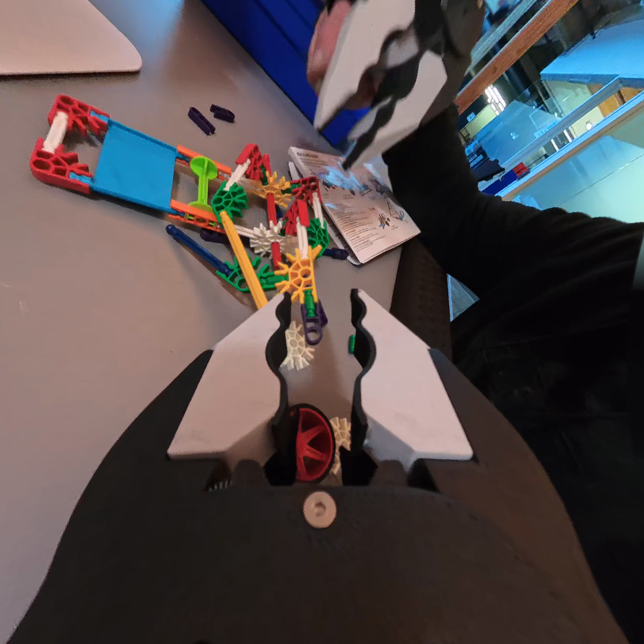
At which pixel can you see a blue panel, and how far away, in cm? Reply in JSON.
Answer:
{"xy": [136, 177], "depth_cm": 16.7}

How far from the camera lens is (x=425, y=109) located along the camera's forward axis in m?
0.184

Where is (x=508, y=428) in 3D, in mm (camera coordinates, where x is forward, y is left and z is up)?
(67, -46, -27)

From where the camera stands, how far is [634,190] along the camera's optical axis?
2.262 meters

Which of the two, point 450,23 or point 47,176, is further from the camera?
point 450,23

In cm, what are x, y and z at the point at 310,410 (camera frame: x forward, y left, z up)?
(16.2, 0.7, -5.3)

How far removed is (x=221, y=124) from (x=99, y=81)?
9.6 centimetres

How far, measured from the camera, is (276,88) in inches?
15.35

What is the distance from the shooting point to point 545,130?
12.524 feet

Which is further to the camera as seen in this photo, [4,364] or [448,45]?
[448,45]

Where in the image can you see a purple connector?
(313, 324)

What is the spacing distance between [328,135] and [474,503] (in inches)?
19.16

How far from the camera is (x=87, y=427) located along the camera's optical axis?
4.38 inches

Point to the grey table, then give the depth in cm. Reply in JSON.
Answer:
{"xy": [87, 313], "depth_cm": 12.8}

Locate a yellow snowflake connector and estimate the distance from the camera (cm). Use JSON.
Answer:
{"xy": [298, 273], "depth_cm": 15.9}

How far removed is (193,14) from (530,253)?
0.512 m

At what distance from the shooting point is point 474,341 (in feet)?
1.122

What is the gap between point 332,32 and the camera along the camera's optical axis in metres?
0.164

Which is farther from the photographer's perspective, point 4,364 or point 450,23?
point 450,23

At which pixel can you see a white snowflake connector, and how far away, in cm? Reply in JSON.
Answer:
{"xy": [296, 345], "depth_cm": 20.1}

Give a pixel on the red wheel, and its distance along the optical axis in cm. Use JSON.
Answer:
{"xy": [313, 442], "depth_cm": 17.2}

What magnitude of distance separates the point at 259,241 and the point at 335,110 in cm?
9.5

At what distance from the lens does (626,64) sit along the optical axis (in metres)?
3.220
